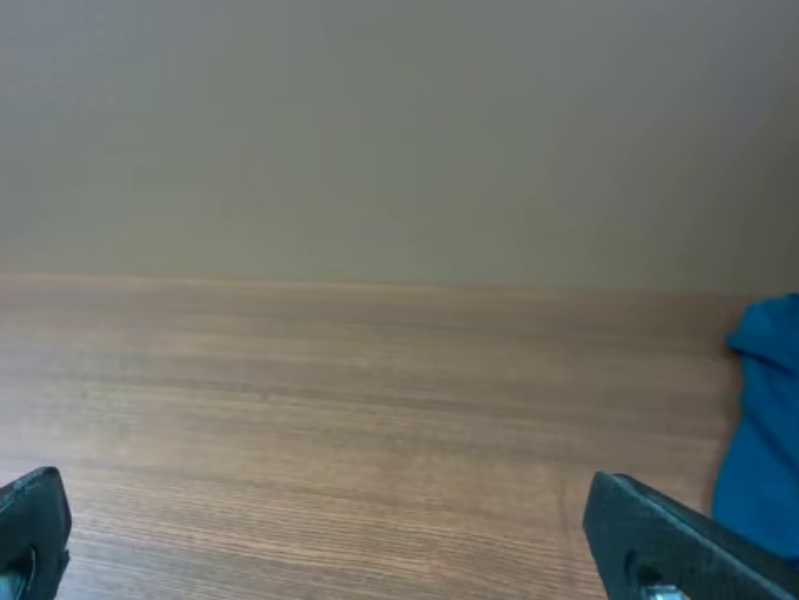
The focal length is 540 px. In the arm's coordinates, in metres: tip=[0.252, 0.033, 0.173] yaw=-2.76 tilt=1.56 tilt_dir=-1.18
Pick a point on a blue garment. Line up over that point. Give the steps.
Blue garment: at (798, 477)
Where the gripper would land: below the image
Offset right in the image ≈ 0.264 m
Offset up in the image ≈ 0.173 m
Image right, in the arm's axes = (cos(yaw), sin(yaw)) = (cos(-2.76), sin(-2.76)) = (-0.928, -0.372)
Image up, in the arm's axes = (-sin(yaw), cos(yaw)) = (0.372, -0.928)
Move = offset right × image right + offset up × image up = 0.264 × (-0.928, -0.372) + 0.173 × (0.372, -0.928) = (-0.181, -0.259) m
Goal = tip + move = (0.252, 0.033) + (-0.181, -0.259) = (0.071, -0.226) m
Length of the move = √((-0.181)² + (-0.259)²) = 0.316 m
Lined up before the move (within 0.02 m)? 0.316 ≥ 0.02, so no
